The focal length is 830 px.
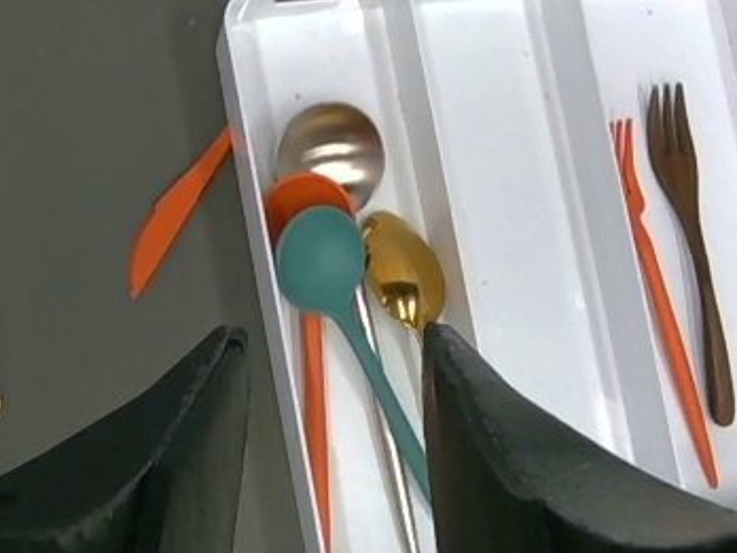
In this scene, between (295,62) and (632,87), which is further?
(632,87)

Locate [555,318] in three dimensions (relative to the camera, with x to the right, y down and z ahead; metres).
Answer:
(0.086, 0.019, 0.387)

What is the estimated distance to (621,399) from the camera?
38.9 centimetres

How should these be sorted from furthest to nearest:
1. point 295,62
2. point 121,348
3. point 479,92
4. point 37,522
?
point 479,92 → point 295,62 → point 121,348 → point 37,522

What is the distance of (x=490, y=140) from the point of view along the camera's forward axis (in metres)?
0.385

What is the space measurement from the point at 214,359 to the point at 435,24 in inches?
11.50

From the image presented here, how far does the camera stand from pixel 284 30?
359mm

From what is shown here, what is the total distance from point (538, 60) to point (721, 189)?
0.113 meters

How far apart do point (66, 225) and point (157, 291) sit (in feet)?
0.151

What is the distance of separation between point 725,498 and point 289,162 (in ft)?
0.856

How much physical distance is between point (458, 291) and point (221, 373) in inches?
9.58

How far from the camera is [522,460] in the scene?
8.7 cm

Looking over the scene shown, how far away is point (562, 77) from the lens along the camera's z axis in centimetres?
39.2

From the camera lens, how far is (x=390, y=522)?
14.04 inches

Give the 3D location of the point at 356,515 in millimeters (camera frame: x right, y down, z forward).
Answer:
(-5, 100, 353)

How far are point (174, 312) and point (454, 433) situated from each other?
0.843ft

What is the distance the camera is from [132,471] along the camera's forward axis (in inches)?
3.24

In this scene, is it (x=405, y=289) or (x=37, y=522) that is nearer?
(x=37, y=522)

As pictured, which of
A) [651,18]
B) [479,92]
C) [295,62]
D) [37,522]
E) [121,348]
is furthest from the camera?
[651,18]

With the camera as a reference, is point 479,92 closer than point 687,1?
Yes

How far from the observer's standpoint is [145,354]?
339mm

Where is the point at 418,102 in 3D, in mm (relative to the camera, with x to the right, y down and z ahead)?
(21, -76, 360)

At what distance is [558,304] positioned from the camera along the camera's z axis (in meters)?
0.388
